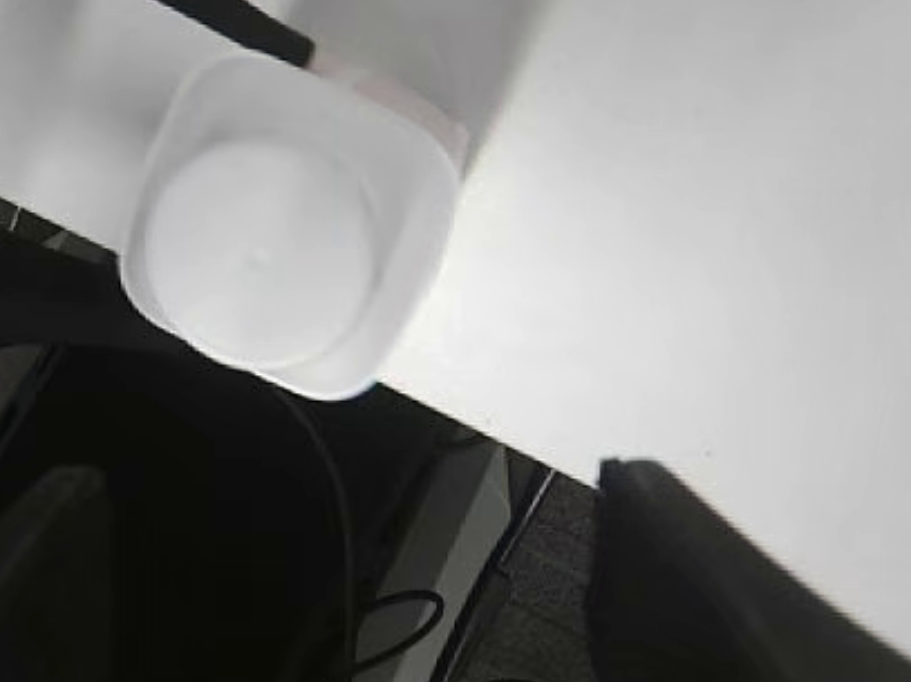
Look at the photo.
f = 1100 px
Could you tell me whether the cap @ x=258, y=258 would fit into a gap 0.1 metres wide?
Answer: yes
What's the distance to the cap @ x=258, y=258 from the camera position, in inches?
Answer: About 7.3 inches.
